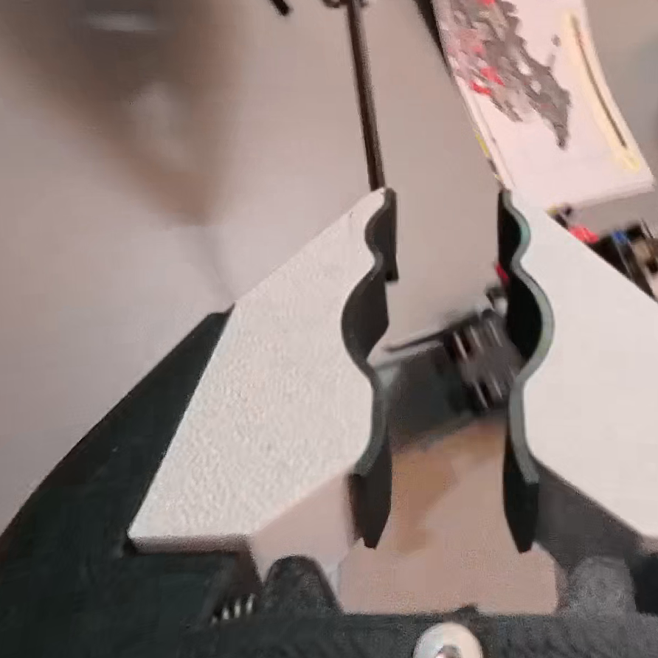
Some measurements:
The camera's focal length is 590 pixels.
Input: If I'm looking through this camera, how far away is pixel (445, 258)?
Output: about 27.1 cm
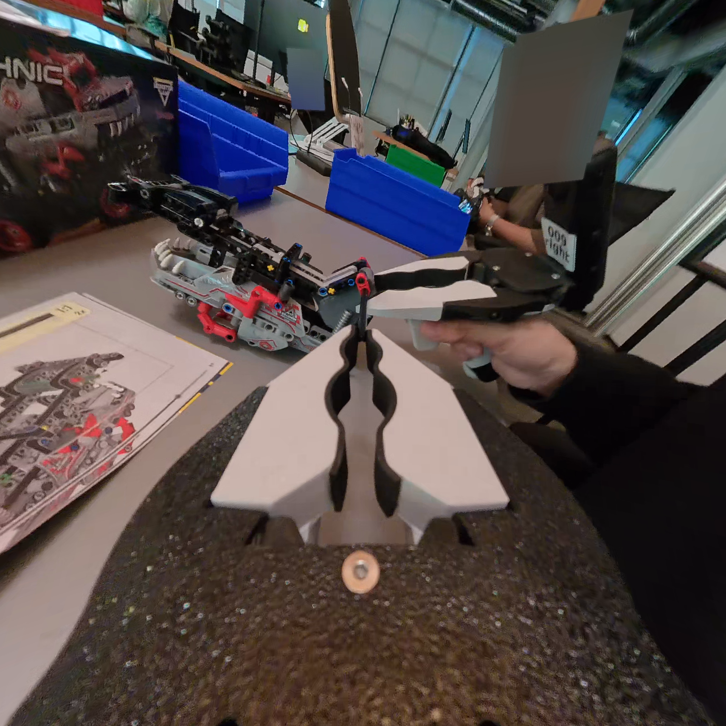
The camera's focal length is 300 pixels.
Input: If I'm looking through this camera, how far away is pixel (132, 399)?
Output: about 18.5 cm
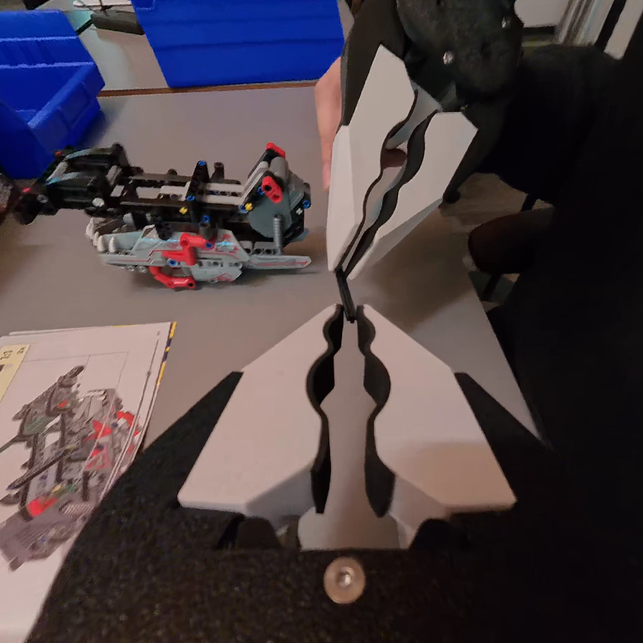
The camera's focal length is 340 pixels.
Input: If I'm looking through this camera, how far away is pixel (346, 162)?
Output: about 16.4 cm
